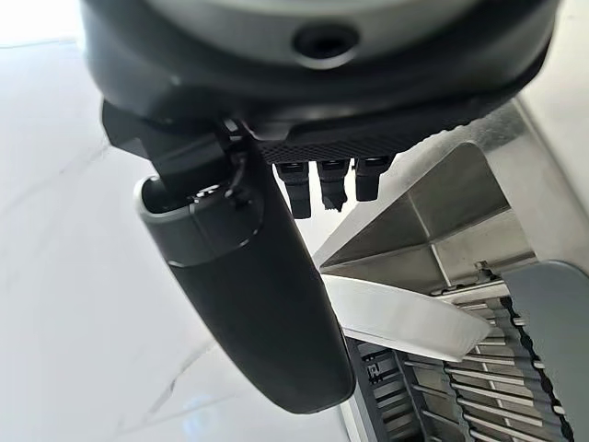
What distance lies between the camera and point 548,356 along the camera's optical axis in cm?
11.1

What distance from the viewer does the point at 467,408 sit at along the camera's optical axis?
280 millimetres

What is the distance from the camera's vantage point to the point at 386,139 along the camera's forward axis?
77 millimetres

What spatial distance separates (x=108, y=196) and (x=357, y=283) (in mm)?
583

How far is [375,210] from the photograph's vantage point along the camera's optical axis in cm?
21.8

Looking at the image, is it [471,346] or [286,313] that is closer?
[286,313]

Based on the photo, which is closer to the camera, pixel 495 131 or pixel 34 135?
pixel 495 131

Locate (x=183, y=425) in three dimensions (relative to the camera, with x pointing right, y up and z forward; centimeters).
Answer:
(-18.6, -32.9, 47.1)

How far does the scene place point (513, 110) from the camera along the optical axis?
0.348 feet

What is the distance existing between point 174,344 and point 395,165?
0.498 meters

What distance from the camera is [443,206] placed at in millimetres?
234

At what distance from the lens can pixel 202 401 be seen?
0.485 m

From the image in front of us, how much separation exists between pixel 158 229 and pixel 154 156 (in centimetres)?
1.6

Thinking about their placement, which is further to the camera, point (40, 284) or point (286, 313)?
point (40, 284)

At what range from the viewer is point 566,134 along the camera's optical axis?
93mm

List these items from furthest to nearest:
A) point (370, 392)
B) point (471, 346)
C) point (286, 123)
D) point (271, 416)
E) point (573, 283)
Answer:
1. point (271, 416)
2. point (370, 392)
3. point (471, 346)
4. point (573, 283)
5. point (286, 123)

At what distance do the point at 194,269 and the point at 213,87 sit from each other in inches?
1.63

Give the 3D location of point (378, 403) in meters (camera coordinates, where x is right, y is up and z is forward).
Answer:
(0.110, -0.225, 0.365)

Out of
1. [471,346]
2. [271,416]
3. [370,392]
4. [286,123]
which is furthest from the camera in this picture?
[271,416]

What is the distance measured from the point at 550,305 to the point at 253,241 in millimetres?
118

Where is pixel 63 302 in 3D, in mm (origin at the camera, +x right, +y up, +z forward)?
(-417, -130, 507)

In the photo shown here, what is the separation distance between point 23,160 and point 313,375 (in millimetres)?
773

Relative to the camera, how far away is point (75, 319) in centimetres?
50.1
